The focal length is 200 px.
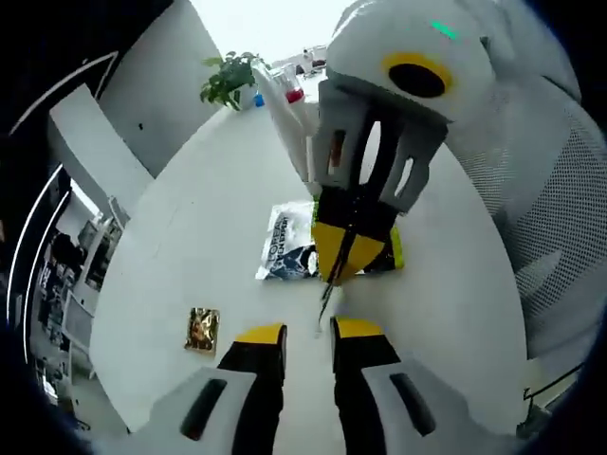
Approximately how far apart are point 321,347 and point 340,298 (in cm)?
5.1

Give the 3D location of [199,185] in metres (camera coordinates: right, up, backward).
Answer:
(-0.287, 0.112, -0.471)

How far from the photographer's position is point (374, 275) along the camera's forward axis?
0.182 m

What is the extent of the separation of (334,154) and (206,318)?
246mm

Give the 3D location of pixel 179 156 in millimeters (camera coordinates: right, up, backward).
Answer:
(-684, 377, -867)

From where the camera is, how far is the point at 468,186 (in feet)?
0.625

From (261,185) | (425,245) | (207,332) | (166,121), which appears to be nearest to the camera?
(425,245)

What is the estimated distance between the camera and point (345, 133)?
0.105 m

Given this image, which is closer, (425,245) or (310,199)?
(425,245)

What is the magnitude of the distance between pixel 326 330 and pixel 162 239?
439 mm

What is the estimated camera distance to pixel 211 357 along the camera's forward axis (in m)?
0.184

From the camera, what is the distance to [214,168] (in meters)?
0.496

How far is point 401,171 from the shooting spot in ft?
0.347

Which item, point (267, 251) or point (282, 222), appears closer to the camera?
point (267, 251)

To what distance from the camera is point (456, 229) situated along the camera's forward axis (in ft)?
0.558

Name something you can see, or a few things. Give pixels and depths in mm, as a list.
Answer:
- small gold packet (202,328): 213 mm
- white table (209,236): 318 mm

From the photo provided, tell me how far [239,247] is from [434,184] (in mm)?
277

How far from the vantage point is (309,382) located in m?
0.141
